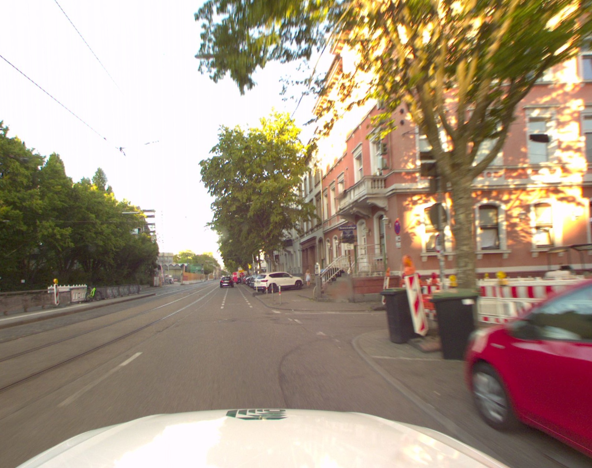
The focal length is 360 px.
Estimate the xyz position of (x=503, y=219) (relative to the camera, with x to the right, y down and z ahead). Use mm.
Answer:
(9194, -547, 17865)

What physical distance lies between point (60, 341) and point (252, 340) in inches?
195

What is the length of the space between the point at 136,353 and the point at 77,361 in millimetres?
1078

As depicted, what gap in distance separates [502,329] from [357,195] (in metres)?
16.9

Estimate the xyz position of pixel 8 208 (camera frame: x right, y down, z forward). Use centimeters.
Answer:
(-2103, -188, 2435)

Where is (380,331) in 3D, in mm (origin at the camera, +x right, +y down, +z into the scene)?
(1919, 2289, 8651)

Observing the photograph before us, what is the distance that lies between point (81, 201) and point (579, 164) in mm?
38565

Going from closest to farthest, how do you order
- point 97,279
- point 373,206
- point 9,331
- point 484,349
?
point 484,349
point 9,331
point 373,206
point 97,279

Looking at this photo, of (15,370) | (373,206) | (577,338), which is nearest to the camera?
(577,338)

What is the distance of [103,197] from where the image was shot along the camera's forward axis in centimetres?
4035

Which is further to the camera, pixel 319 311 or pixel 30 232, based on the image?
pixel 30 232

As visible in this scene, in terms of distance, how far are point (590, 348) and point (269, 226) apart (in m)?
26.5

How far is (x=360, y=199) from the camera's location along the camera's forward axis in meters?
18.7

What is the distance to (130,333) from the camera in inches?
375

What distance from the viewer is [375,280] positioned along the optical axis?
16810mm

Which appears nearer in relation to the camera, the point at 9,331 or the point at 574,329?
the point at 574,329

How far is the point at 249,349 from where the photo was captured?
701 centimetres

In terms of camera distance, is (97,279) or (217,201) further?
(97,279)

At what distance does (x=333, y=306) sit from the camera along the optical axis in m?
15.3

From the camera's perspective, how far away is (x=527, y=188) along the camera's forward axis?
716 inches

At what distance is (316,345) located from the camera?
744 cm

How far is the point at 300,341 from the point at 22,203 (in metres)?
29.3

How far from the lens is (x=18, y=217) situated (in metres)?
25.1
